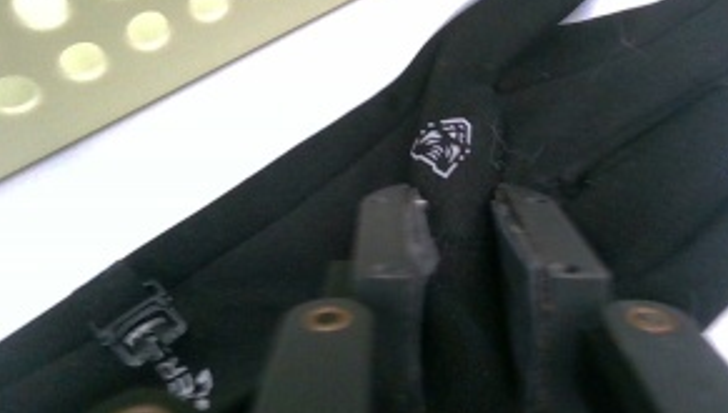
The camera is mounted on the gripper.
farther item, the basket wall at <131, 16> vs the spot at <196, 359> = basket wall at <131, 16>
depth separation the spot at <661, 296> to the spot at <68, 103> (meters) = 0.03
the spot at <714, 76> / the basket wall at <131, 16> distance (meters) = 0.14
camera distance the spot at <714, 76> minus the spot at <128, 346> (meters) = 0.03
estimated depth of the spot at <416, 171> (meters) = 0.11
